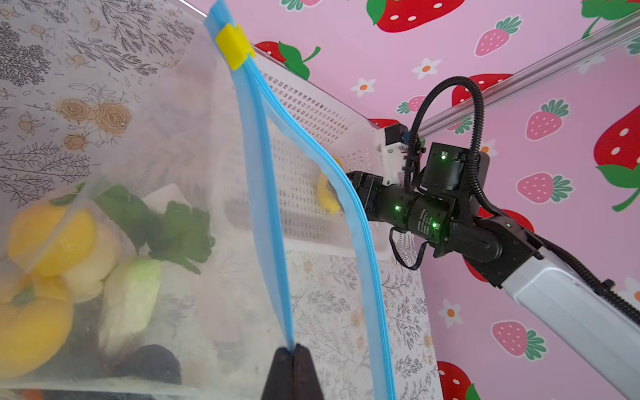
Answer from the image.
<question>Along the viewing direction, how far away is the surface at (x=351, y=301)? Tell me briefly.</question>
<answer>Estimated at 59.6 centimeters.</answer>
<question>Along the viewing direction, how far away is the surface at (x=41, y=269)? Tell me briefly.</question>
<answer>Estimated at 23.4 centimeters.</answer>
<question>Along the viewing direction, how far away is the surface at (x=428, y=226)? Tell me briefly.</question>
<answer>Estimated at 42.1 centimeters.</answer>
